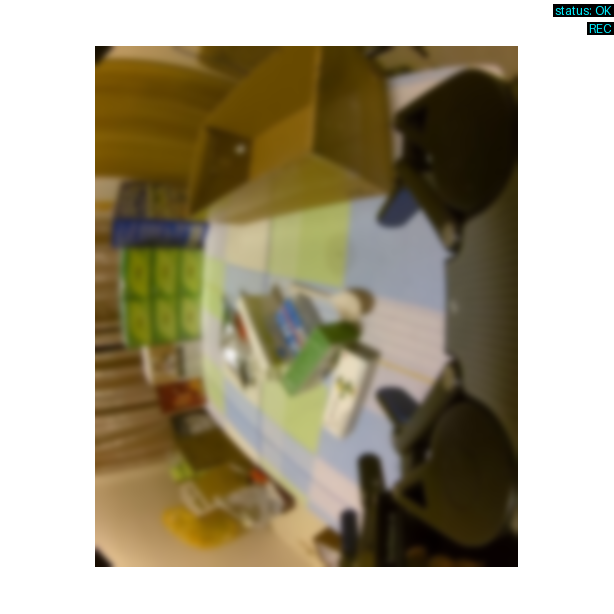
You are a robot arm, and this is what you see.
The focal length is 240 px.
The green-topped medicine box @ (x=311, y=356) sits twenty-eight centimetres from the camera.
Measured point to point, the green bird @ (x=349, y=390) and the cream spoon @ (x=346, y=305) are eleven centimetres apart.
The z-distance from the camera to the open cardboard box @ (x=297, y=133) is thirty-five centimetres.
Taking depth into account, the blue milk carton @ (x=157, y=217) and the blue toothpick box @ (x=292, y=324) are forty-eight centimetres apart.
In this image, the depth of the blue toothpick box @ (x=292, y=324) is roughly thirty-four centimetres.
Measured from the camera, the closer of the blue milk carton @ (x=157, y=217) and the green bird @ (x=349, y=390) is the green bird.
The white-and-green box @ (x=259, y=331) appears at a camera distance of thirty-five centimetres.
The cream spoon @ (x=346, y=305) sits thirty centimetres from the camera.
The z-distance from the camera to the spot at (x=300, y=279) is thirty-seven centimetres.
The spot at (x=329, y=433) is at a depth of thirty-five centimetres.
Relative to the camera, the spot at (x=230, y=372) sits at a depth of fifty-seven centimetres.
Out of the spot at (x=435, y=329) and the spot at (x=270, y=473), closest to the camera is the spot at (x=435, y=329).
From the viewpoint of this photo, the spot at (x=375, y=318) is twenty-eight centimetres away.
